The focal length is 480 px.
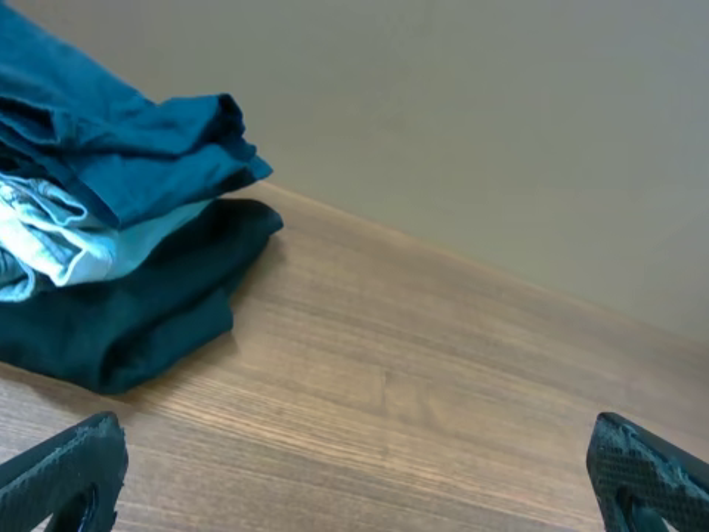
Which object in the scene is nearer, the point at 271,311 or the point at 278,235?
the point at 271,311

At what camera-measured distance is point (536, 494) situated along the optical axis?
1.113 feet

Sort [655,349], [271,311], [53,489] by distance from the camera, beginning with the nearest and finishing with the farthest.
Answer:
[53,489], [271,311], [655,349]

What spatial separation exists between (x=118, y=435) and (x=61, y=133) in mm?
216

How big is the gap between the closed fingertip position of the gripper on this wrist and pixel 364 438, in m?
0.24

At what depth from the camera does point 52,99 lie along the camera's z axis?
1.128 ft

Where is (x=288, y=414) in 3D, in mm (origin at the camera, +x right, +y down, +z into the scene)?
(-43, 98, 316)

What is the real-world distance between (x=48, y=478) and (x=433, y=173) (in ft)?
1.85

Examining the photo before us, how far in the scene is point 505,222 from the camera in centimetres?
62.7

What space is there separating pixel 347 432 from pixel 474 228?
0.39 metres

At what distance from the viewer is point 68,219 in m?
0.27

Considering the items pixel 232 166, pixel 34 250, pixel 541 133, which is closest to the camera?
pixel 34 250

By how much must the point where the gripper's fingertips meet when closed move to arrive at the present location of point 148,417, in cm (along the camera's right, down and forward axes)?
(-11.9, 5.3, 18.0)

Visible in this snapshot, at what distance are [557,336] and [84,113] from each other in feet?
1.73

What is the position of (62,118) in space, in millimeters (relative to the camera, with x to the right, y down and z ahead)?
(-155, -78, 255)

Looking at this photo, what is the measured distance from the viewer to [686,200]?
0.60 m

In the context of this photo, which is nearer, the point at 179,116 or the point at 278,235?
the point at 179,116

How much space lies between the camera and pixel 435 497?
304 millimetres

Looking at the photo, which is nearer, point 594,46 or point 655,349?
point 594,46

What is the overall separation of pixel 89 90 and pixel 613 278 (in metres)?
0.66

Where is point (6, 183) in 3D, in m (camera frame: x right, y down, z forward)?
(-0.188, -0.044, 0.260)

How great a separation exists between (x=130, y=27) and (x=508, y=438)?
1.840 ft

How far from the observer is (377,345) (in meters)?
0.41

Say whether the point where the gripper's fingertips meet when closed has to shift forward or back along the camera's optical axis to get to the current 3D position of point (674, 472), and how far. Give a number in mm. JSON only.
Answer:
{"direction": "back", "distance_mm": 26}

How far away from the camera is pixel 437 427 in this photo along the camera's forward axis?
0.36m

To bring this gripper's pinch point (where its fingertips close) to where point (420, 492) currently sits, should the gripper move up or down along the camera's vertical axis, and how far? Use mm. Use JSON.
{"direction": "down", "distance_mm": 110}

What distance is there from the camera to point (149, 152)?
0.31 metres
